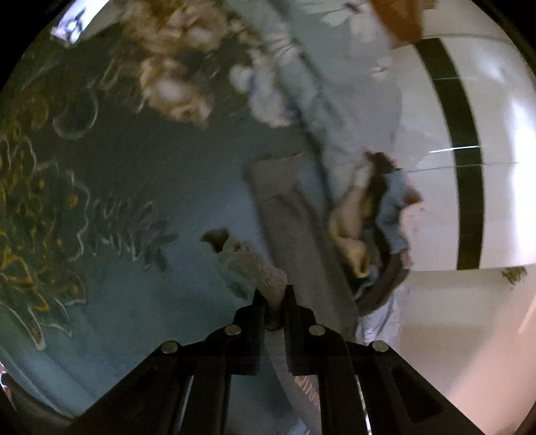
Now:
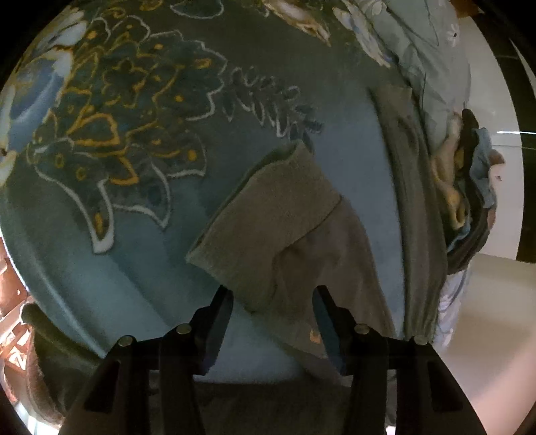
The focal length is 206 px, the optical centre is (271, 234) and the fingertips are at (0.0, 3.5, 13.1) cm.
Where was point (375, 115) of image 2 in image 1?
[249, 197]
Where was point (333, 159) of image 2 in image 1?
[188, 264]
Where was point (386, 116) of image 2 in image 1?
[261, 196]
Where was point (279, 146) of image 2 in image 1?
[135, 268]
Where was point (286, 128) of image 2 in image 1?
[140, 250]
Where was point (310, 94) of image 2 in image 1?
[166, 205]
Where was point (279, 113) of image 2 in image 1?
[134, 237]
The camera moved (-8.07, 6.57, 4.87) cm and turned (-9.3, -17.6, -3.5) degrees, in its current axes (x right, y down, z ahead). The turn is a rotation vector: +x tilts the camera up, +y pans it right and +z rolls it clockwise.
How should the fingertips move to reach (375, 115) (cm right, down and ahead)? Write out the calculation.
Match in image 1: (249, 197)
Lens distortion: too large to triangulate
Depth by eye ≈ 22.1 cm
Right of the camera ≈ 14.2 cm
Down from the camera ≈ -16.2 cm
Offset = (right, down, depth) − fingertips = (14.2, -16.2, 22.1) − (0.0, 3.5, 13.1) = (14.2, -19.7, 9.0) cm
Between the fingers? no
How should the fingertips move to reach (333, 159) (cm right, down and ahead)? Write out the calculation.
Match in image 1: (188, 264)
Lens distortion: too large to triangulate
Depth by eye ≈ 18.1 cm
Right of the camera ≈ 5.9 cm
Down from the camera ≈ -7.2 cm
Offset = (right, down, depth) − fingertips = (5.9, -7.2, 18.1) − (0.0, 3.5, 13.1) = (5.9, -10.7, 5.0) cm
Between the fingers? no
